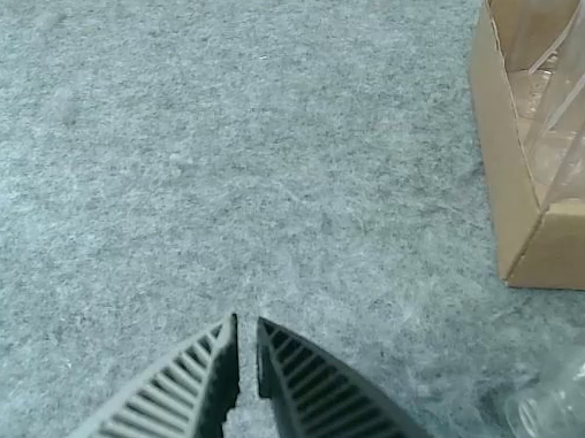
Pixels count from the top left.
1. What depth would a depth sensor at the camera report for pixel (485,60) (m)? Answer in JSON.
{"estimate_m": 0.275}
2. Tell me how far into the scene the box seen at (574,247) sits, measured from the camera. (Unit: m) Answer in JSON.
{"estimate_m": 0.201}
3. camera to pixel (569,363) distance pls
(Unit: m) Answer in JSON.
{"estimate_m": 0.196}
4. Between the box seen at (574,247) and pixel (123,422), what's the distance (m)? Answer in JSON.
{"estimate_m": 0.180}
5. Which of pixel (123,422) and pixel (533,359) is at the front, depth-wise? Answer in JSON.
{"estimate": "pixel (123,422)"}
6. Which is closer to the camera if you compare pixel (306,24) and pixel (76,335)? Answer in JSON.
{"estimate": "pixel (76,335)"}
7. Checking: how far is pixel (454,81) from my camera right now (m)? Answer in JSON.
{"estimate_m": 0.309}
